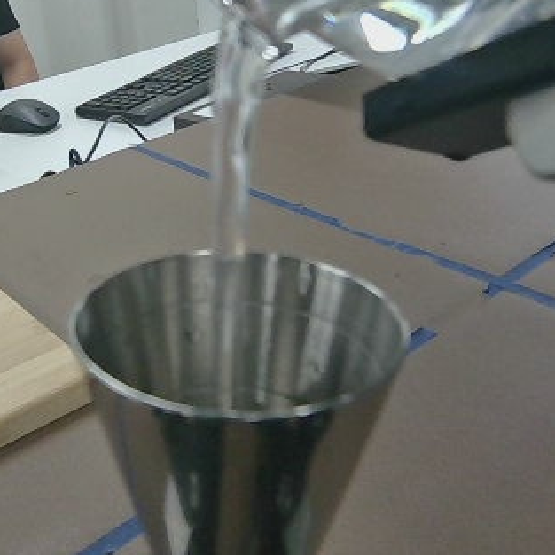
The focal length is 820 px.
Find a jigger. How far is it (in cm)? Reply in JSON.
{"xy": [242, 371], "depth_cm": 14.3}
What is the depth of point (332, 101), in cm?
88.2
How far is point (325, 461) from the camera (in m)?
0.107
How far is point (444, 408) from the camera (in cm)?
40.6
